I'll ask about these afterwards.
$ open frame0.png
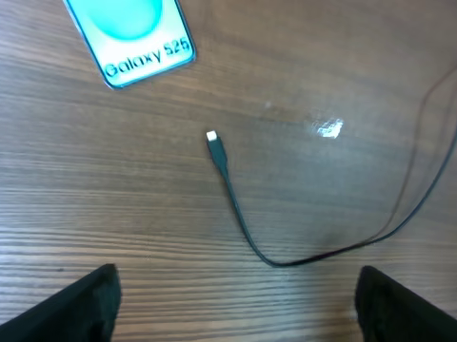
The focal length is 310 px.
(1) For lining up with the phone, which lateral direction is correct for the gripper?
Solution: Left
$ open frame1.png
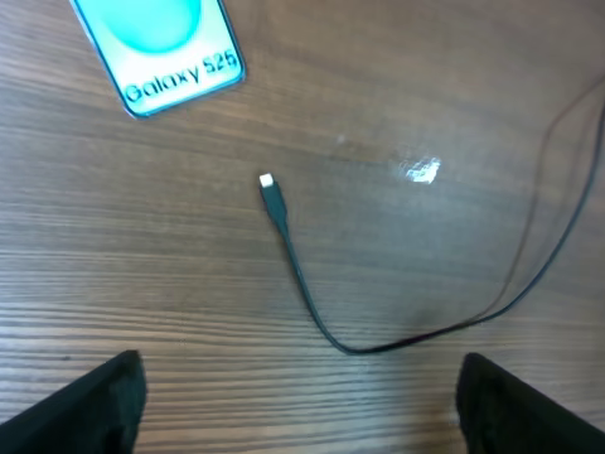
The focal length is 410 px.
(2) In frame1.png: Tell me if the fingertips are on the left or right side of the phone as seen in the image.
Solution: Right
